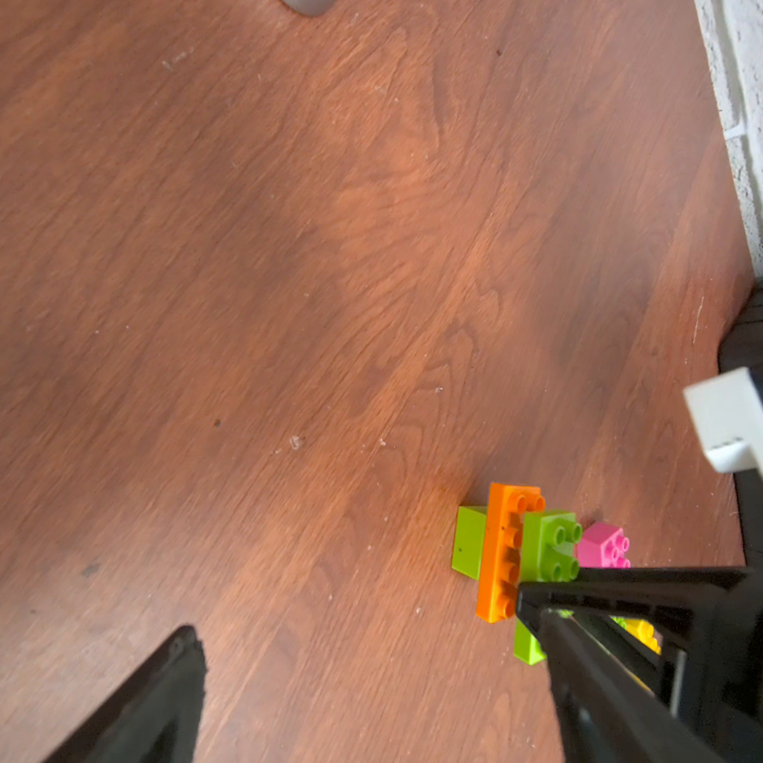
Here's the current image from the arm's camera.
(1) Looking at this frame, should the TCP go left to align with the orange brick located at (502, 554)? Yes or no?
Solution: no
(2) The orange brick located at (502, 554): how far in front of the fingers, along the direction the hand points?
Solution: About 9.5 cm along the axis.
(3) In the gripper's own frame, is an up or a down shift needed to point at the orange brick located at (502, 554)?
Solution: You'd move down.
